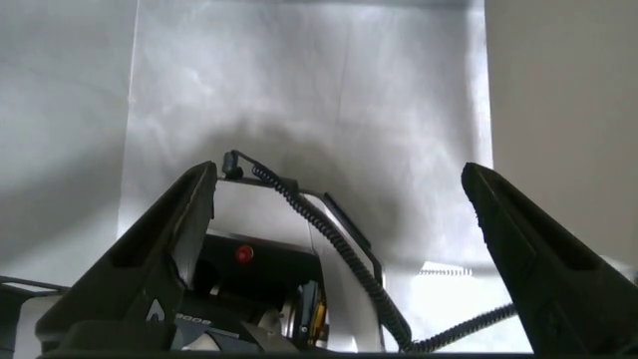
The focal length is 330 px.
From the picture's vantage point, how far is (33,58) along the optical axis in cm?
63.5

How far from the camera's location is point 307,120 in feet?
2.559

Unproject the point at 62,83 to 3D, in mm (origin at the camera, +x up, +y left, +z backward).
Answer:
(206, 552, -694)

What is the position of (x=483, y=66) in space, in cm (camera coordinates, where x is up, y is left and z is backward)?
(24.4, -36.0, -70.2)

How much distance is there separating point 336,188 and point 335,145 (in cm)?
10.4

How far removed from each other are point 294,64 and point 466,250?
0.589m

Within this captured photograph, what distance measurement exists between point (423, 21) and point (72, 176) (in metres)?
0.882

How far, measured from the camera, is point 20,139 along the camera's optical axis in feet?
2.089

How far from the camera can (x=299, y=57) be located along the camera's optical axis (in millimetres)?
783

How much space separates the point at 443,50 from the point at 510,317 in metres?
0.607

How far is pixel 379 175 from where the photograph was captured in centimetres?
75.3

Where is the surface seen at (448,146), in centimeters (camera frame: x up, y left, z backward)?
(7.3, -28.9, -72.3)

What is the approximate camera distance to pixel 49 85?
67.1 cm

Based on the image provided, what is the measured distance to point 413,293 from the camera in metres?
0.758

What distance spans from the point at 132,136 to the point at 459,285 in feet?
2.978

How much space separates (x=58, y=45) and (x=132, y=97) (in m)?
0.207

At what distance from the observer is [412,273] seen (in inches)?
29.73

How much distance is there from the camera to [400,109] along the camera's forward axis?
0.739 m
